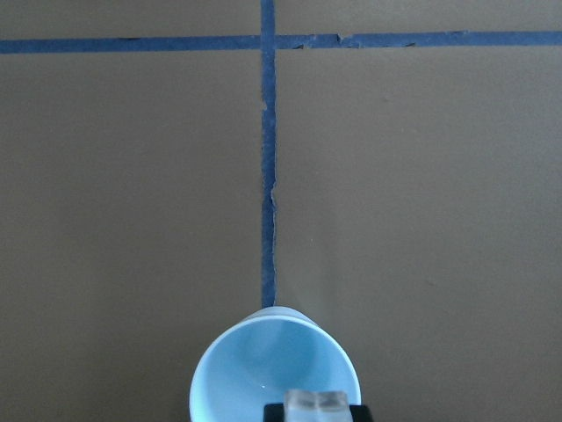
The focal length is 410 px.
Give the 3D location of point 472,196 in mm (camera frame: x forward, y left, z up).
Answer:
(270, -127, 9)

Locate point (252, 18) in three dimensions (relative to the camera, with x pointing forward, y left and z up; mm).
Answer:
(278, 20, 131)

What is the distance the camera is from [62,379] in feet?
0.874

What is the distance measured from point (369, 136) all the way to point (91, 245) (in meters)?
0.199

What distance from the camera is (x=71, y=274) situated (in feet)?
0.886

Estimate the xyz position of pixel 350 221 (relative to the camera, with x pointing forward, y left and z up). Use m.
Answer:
(0.270, -0.046, -0.008)

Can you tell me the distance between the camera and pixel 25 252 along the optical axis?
27.1 centimetres

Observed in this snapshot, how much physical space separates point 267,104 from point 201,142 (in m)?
0.052

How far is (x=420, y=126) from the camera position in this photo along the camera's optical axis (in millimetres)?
273

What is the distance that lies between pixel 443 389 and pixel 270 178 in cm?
17.8

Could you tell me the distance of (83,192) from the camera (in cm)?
27.3

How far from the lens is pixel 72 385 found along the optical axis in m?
0.266

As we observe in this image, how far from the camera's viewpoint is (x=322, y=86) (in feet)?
0.901

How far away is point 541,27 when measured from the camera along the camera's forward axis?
0.275 m

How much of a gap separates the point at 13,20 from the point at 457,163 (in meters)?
0.320

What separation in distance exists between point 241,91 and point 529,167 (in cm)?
19.9

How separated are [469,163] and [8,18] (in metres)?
0.331

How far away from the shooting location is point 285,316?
18.5 centimetres
